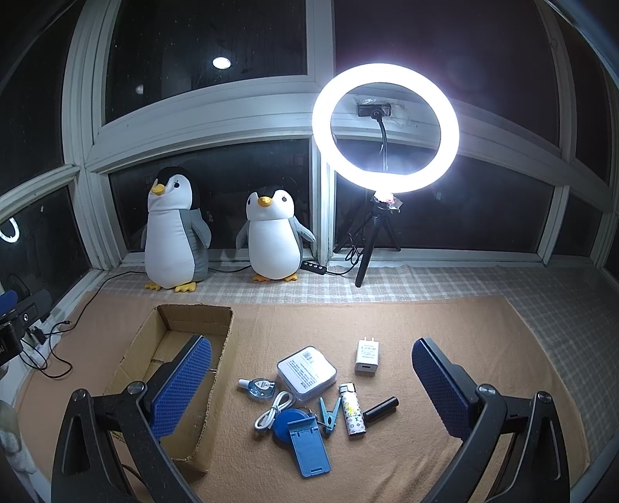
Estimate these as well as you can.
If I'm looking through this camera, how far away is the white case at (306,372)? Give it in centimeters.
Close to 32.0cm.

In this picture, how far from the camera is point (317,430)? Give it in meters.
Close to 0.247m.

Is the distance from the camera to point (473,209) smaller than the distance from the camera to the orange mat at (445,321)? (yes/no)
no

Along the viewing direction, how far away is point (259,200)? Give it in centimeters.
Estimated at 47.0cm.

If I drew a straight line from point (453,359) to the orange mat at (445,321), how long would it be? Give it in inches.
About 3.8in apart.

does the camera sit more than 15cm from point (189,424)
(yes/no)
yes

